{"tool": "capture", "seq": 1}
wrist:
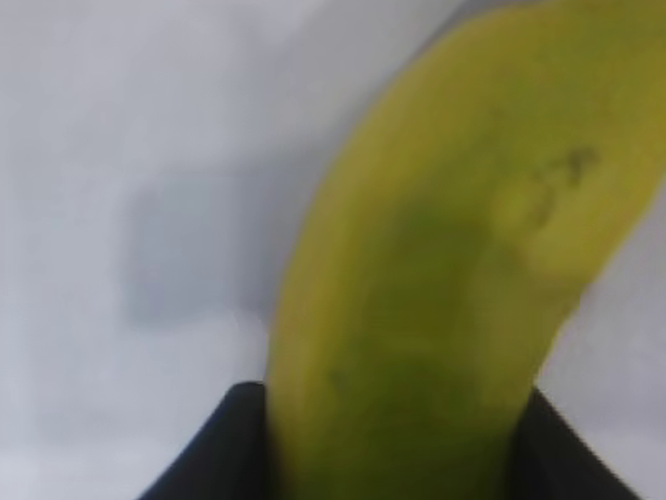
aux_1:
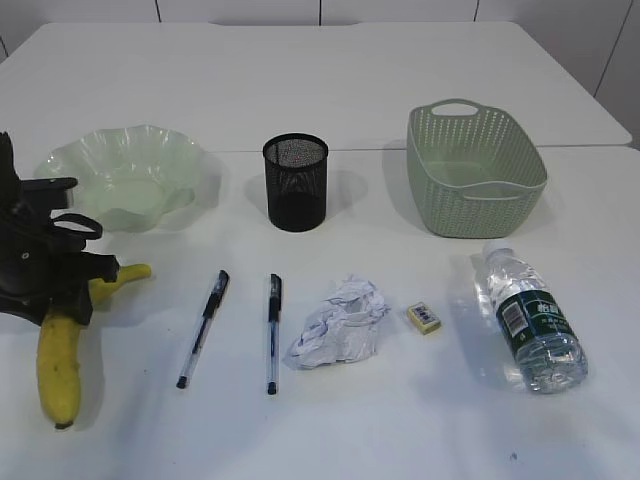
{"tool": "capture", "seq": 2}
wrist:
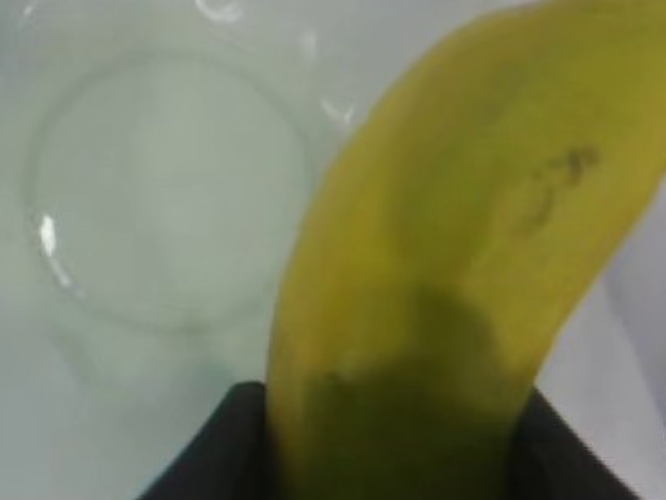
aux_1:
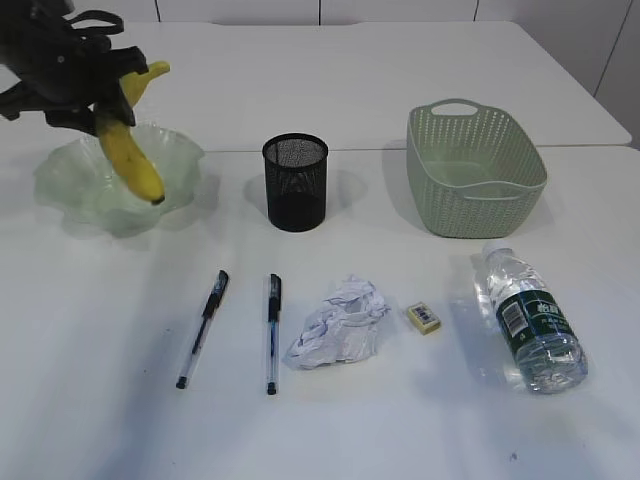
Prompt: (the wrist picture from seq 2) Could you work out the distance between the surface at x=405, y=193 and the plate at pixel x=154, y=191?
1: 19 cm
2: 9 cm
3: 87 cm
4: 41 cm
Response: 1: 19 cm

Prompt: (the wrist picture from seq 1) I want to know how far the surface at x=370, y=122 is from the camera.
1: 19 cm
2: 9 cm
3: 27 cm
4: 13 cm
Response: 2: 9 cm

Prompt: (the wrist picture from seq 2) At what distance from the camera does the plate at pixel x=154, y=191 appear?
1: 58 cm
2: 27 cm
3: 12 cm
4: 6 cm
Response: 2: 27 cm

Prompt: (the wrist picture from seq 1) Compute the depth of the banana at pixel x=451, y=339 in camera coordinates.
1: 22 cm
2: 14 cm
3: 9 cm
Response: 3: 9 cm

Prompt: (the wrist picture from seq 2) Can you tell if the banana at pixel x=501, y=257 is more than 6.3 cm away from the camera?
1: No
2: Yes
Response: 2: Yes

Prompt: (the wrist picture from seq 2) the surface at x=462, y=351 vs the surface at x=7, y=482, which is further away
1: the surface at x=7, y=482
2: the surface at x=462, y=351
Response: 1: the surface at x=7, y=482

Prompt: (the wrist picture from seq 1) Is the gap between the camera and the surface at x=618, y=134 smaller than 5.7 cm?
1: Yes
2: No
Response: 2: No

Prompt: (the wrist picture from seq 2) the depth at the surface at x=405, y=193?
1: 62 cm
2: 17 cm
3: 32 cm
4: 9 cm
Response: 4: 9 cm

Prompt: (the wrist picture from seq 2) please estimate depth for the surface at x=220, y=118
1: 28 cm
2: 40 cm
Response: 1: 28 cm

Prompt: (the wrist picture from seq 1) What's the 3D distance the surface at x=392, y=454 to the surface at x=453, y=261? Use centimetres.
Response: 2 cm

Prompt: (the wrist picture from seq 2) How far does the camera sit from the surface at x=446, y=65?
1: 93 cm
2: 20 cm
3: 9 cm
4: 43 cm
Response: 3: 9 cm

